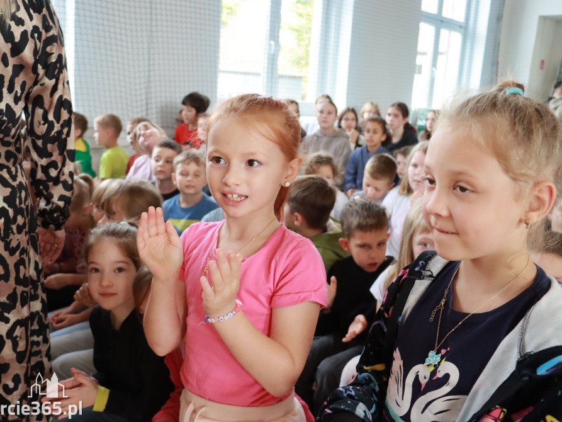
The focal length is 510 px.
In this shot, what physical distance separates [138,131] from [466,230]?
3.73 metres

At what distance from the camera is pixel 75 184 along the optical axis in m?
2.65

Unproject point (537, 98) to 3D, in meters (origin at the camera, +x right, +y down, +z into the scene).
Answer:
(0.45, -0.20, 0.90)

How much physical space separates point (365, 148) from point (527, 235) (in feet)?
13.0

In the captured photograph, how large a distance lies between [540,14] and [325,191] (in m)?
9.49

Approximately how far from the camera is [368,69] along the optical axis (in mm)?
8270

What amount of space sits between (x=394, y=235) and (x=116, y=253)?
1.57 m

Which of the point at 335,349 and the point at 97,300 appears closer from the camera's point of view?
the point at 97,300

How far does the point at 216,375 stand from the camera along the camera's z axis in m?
1.07

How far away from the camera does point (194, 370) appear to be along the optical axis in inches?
43.2

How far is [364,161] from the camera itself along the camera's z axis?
184 inches

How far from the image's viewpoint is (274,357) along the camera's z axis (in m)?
0.97

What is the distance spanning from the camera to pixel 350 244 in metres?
2.22

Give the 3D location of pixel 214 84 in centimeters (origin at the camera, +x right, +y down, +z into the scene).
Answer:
(-82, -157, 626)

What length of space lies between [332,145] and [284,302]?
4.55 m

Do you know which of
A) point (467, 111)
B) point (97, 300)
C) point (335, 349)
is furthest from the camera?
point (335, 349)

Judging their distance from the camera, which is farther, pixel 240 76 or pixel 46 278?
pixel 240 76

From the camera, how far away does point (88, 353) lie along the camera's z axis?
181cm

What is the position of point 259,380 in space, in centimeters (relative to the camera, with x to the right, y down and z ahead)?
(-4, 33, 99)

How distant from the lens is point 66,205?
61.1 inches

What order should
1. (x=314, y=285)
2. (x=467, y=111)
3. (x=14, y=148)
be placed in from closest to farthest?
(x=467, y=111) → (x=314, y=285) → (x=14, y=148)

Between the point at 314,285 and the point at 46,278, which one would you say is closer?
the point at 314,285

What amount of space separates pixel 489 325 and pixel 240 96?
68 cm
